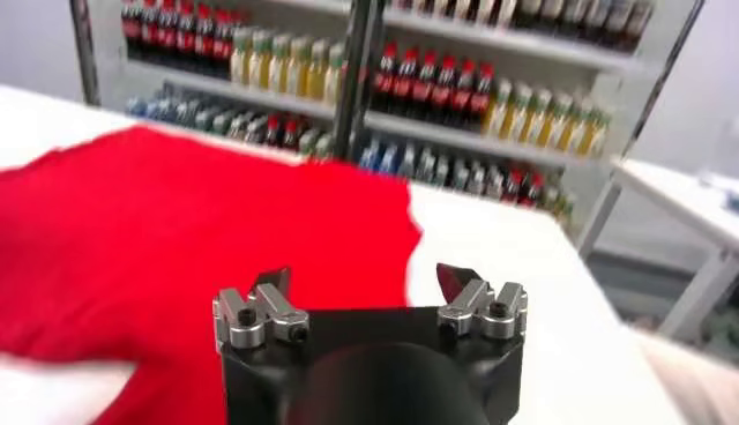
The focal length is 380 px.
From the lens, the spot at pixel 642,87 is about 4.1 ft away.
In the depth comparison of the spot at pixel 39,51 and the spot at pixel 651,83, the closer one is the spot at pixel 651,83.
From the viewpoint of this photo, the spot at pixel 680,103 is 6.0 ft away.
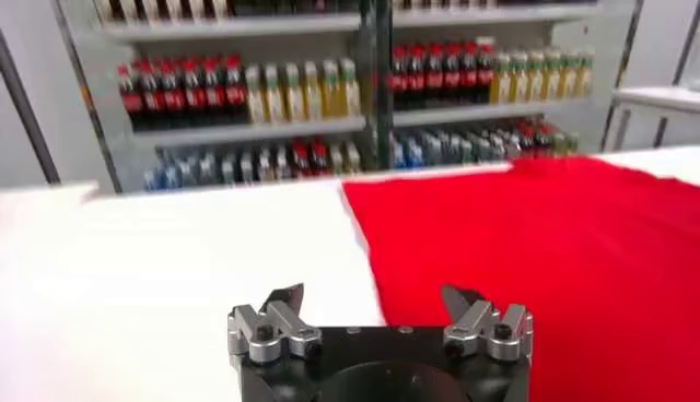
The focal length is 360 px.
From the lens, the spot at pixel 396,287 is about 1.1 ft away.
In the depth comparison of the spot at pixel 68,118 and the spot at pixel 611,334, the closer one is the spot at pixel 611,334.
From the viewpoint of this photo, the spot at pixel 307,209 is 1.5 ft away.
